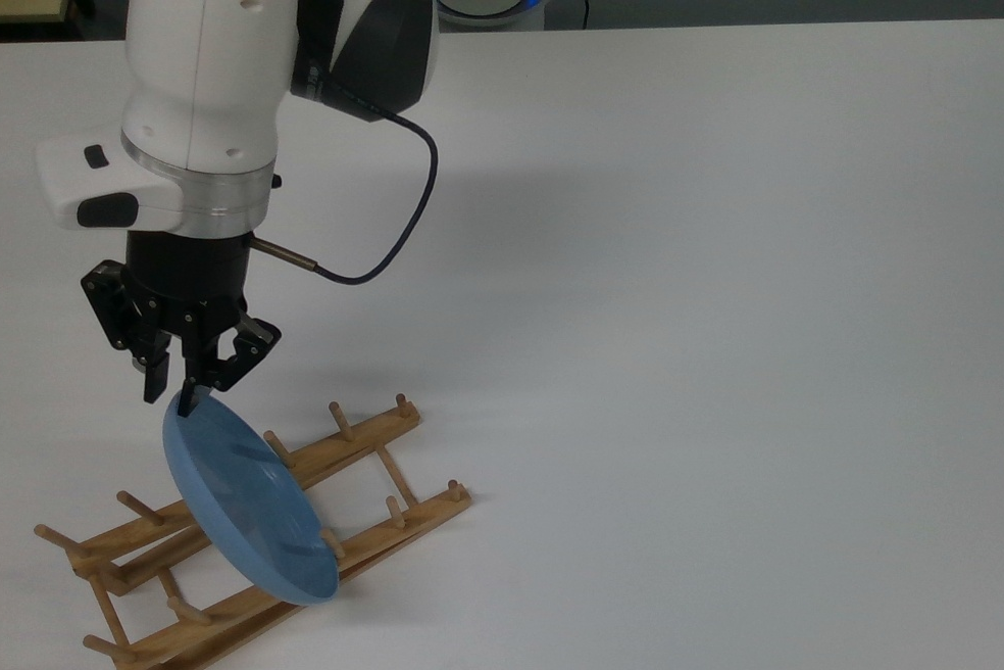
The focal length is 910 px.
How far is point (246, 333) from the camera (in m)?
0.626
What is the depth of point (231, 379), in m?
0.644
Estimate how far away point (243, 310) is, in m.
0.628
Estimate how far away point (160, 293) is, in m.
0.577
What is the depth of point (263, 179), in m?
0.550
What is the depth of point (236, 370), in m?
0.637
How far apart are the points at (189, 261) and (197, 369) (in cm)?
10.9
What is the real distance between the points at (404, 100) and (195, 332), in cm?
21.0
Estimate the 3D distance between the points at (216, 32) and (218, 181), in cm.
8.9
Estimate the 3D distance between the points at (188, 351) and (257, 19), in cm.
25.2
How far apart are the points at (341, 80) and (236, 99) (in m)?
0.095
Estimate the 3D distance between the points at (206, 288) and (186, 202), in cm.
7.1
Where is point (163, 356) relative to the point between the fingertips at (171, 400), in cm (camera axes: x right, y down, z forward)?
0.2, -3.3, -1.8
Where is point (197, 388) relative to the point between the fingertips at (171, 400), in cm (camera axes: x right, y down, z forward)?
2.8, -1.0, -2.3
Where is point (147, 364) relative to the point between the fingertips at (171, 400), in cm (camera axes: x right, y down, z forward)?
-0.3, -2.8, -3.5
